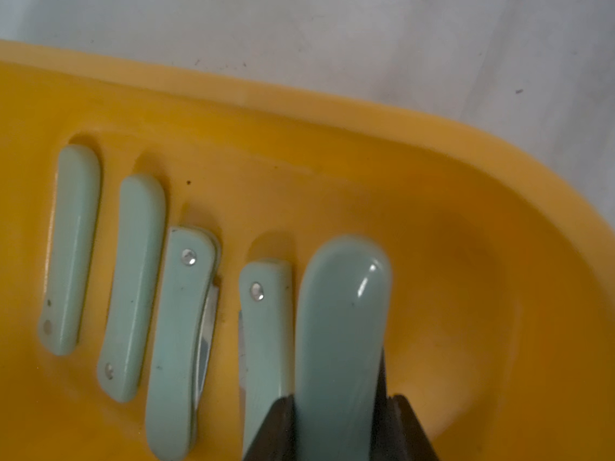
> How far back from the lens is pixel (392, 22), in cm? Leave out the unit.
11.9
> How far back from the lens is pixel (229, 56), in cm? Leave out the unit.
14.8
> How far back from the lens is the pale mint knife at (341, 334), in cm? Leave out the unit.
8.4
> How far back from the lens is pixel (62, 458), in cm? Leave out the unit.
16.5
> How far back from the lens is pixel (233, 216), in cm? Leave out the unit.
15.4
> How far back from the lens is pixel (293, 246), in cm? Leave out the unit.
14.3
